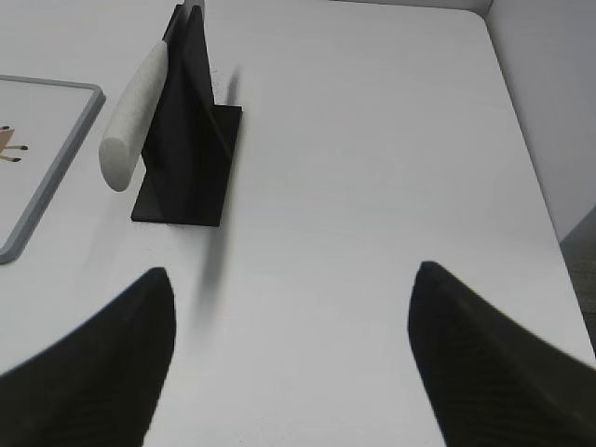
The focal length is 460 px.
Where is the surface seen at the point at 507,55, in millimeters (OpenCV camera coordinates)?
(256, -187, 570)

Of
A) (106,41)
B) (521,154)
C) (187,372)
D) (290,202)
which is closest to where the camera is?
(187,372)

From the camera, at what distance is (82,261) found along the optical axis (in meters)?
0.378

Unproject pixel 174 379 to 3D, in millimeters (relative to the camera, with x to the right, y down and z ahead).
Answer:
(-88, 121, 322)

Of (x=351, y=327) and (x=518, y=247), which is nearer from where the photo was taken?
(x=351, y=327)

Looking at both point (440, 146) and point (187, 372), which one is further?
point (440, 146)

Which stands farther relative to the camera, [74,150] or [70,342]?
[74,150]

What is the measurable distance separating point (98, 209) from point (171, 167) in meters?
0.104

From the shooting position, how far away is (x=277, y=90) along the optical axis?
20.33 inches

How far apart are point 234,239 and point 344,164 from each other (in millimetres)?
135

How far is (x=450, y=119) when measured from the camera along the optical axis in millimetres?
497

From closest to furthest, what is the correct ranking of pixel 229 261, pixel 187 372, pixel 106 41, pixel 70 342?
1. pixel 70 342
2. pixel 187 372
3. pixel 229 261
4. pixel 106 41

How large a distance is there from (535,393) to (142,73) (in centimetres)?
30.0

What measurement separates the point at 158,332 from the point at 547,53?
505 mm

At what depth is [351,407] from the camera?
31.6 cm

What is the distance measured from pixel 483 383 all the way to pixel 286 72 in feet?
1.628

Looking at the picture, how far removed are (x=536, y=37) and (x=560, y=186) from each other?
18.3 cm

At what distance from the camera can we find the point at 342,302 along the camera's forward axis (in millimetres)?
363

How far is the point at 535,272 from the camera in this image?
1.269ft

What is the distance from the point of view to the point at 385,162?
45.6 centimetres

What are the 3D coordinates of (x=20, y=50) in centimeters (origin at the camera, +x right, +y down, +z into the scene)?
(-32.8, -18.3, 54.1)

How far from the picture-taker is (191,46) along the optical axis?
0.383 meters

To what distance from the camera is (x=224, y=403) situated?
1.032 feet
